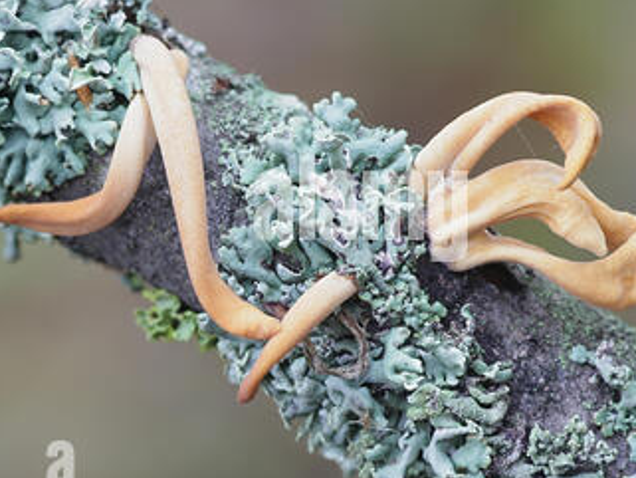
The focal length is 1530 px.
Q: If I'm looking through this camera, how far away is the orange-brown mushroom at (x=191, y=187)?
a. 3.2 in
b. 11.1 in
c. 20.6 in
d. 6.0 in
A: d
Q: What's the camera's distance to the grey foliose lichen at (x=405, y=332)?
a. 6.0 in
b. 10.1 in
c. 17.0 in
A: a
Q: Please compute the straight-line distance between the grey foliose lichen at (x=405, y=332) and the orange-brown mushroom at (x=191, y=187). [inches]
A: 1.0 in.
